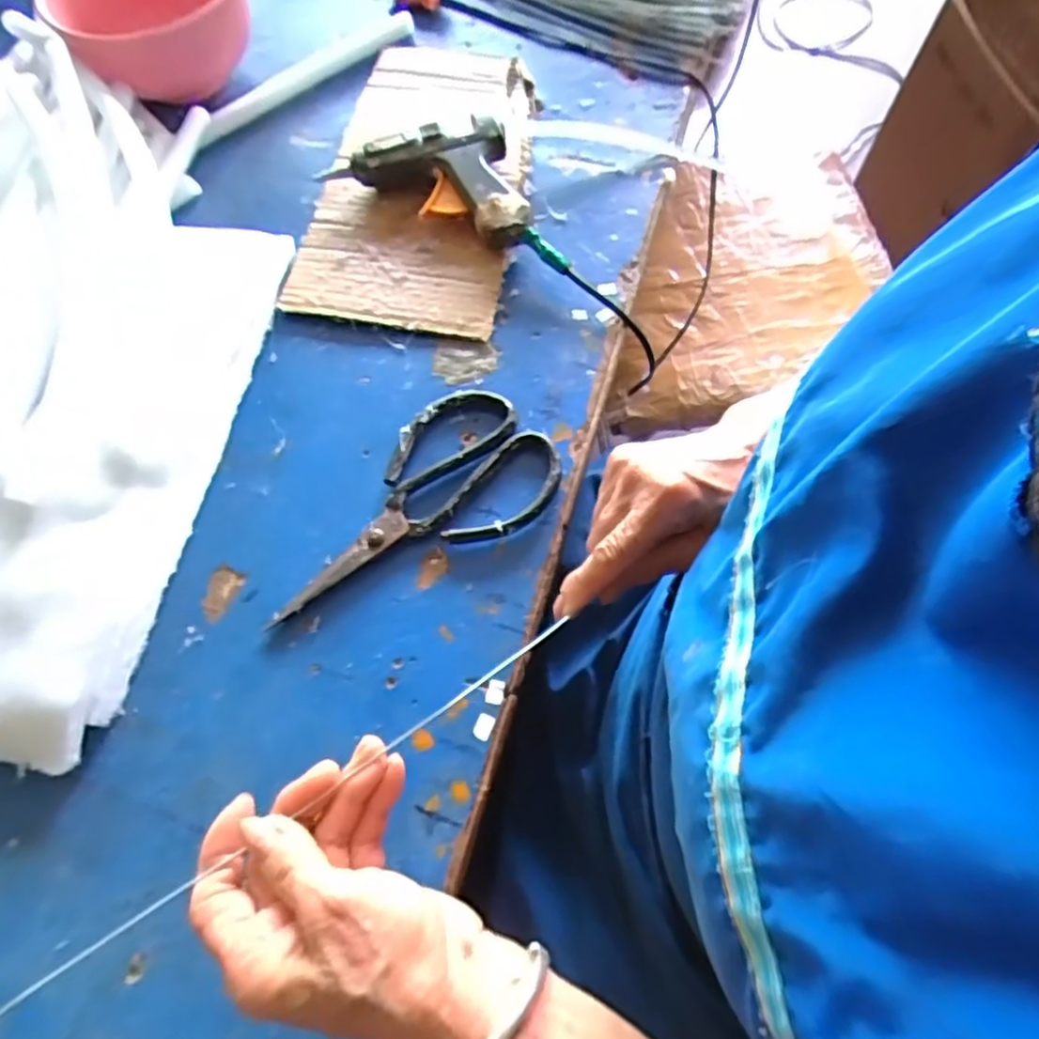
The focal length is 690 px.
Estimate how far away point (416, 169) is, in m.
0.471
